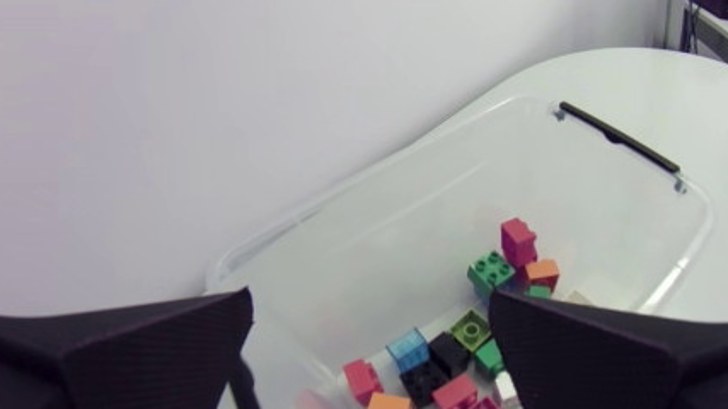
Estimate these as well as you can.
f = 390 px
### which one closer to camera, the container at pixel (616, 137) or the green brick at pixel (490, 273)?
Going with the container.

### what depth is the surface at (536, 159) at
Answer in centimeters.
About 30.5 centimetres from the camera.

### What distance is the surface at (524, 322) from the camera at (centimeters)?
It's roughly 8.6 centimetres from the lens.

